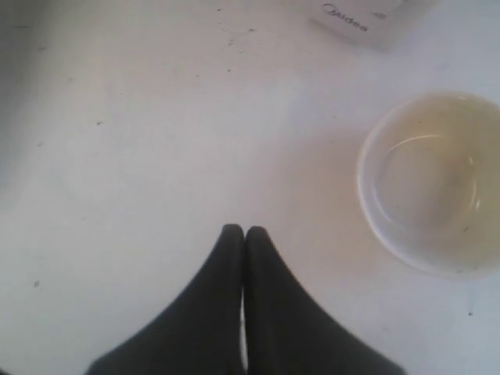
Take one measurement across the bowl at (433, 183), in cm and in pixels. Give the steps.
Actual span ~ 12.5 cm
Opposite edges: (428, 94), (428, 271)
Span in pixels = 271 - 94 = 177 px
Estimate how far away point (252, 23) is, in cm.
33.2
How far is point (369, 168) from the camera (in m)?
0.305
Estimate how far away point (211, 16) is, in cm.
33.5
